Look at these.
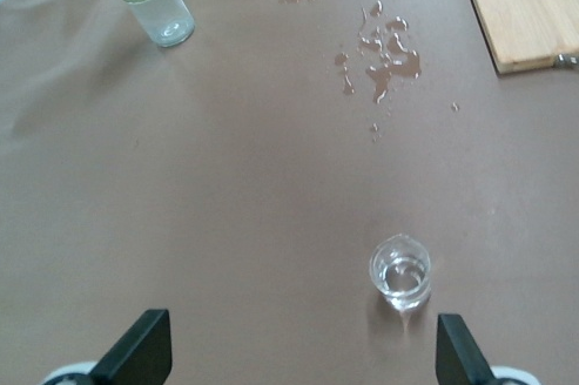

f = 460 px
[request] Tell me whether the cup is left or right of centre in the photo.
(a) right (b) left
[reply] (a)
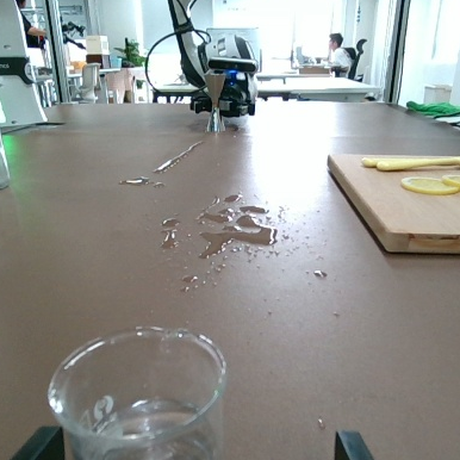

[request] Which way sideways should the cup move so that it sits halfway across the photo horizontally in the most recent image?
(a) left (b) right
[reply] (b)
